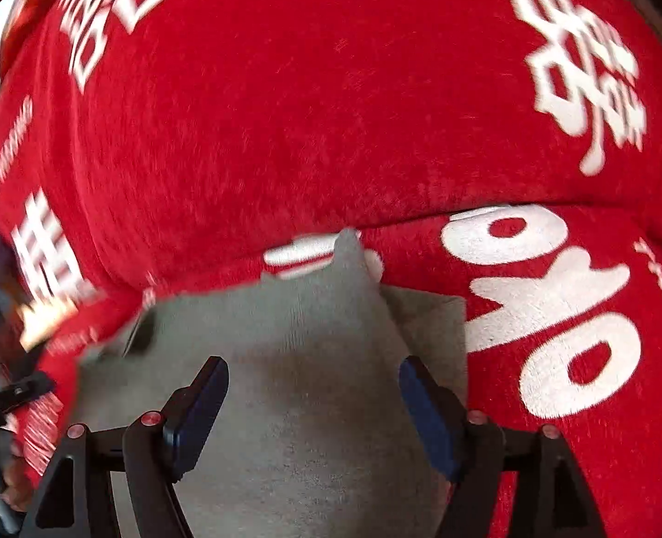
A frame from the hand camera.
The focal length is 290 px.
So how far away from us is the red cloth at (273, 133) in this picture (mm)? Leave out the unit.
193
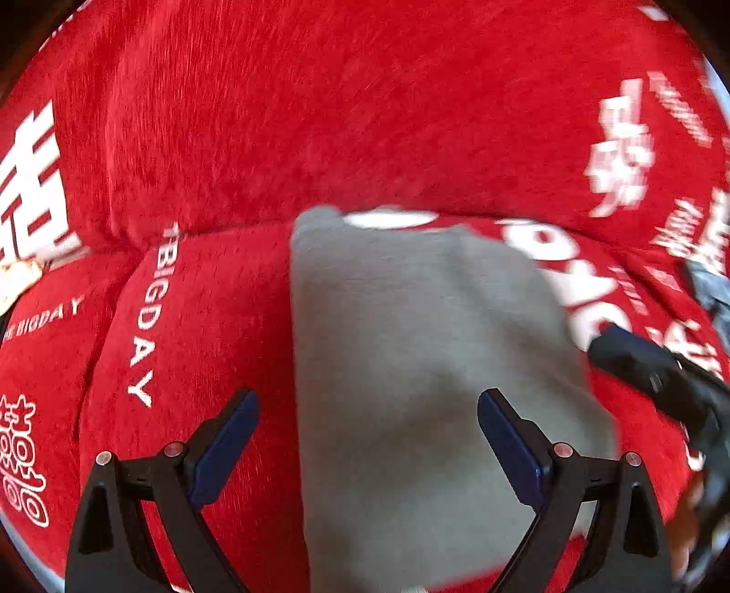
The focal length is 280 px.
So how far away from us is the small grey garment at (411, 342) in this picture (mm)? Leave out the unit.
170
